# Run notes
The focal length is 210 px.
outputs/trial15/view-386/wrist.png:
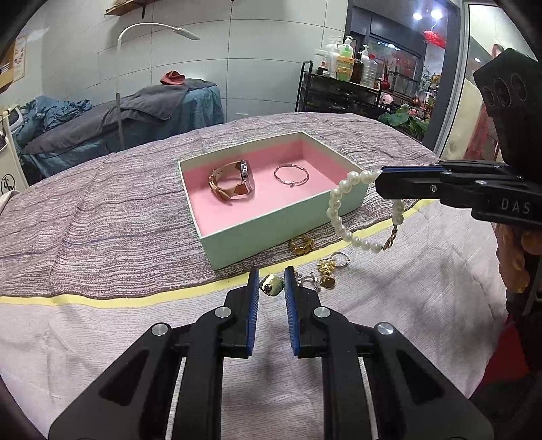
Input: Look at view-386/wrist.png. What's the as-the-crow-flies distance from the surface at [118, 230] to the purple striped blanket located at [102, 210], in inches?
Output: 2.6 in.
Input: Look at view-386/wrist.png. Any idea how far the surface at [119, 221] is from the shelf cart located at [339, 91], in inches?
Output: 37.4 in.
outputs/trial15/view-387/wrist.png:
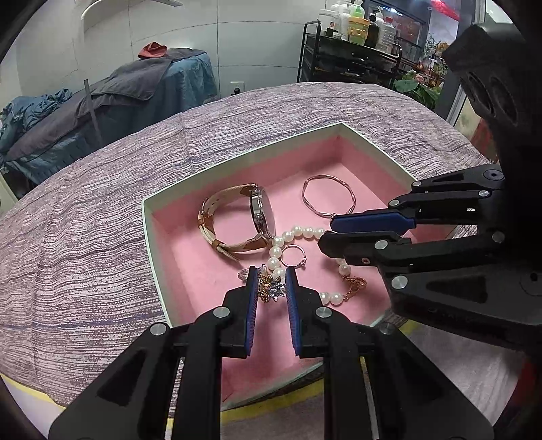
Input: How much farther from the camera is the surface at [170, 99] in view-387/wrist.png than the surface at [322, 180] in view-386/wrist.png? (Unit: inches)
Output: 12.0 in.
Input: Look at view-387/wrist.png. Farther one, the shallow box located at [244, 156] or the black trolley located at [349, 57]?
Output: The black trolley.
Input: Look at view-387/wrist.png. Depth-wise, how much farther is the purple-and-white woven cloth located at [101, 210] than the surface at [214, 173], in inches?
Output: 1.2 in.
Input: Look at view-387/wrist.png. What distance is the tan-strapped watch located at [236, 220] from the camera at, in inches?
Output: 7.1 in.
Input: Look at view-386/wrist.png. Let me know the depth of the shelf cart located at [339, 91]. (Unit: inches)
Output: 30.6 in.
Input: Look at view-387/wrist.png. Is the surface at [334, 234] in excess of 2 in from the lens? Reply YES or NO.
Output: YES.
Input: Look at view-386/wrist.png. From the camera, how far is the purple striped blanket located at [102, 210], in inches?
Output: 9.3 in.
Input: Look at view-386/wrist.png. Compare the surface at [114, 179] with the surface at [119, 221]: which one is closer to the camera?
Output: The surface at [119, 221].
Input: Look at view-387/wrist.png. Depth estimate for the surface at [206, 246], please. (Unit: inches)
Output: 6.6 in.
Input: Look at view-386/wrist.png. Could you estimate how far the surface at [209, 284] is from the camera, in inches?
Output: 7.2 in.
